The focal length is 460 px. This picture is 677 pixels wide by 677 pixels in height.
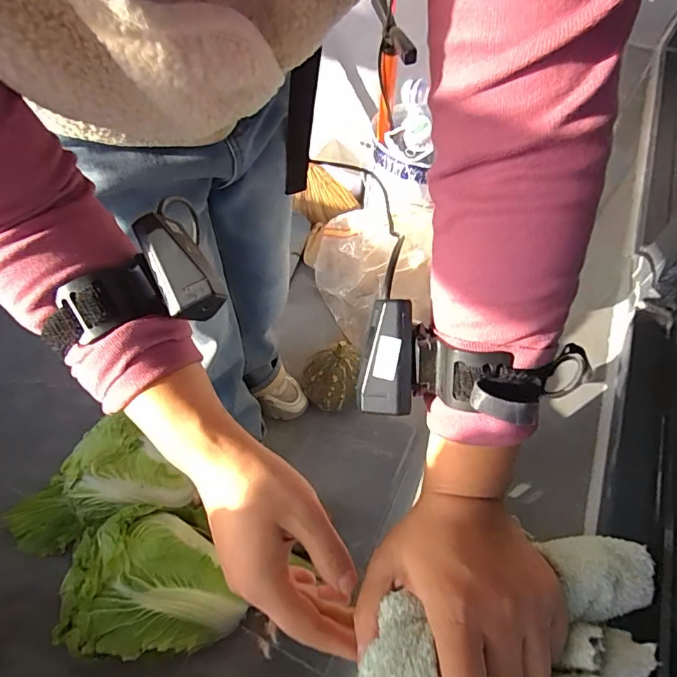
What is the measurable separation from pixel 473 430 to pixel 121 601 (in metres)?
0.710

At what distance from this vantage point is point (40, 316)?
0.268 metres

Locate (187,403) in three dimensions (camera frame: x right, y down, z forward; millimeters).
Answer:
(-87, 37, 266)

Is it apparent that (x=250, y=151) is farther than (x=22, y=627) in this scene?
No

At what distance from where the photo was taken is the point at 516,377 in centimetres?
24.6

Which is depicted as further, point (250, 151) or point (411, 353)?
point (250, 151)

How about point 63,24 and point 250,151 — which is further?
point 250,151

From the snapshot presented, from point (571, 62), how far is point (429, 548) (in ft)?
0.782

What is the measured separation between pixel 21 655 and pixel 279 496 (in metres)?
1.081

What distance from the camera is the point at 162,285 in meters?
0.278

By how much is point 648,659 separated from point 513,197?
24.9cm

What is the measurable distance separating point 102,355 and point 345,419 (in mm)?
853

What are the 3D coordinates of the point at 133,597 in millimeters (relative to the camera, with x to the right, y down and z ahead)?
(-318, 402, 718)

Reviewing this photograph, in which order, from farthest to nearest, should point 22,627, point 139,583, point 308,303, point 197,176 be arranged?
point 308,303 > point 22,627 > point 139,583 > point 197,176

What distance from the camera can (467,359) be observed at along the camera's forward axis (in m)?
0.250

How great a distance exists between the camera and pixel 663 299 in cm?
39.8

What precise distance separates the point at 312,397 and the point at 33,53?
35.26 inches

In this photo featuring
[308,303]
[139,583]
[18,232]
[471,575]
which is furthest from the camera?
[308,303]

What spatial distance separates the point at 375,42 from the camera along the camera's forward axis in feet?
4.251

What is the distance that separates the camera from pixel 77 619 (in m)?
0.716

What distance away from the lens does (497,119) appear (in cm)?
20.0

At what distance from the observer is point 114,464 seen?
2.674 feet

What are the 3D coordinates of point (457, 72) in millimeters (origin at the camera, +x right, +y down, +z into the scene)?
(51, -113, 197)
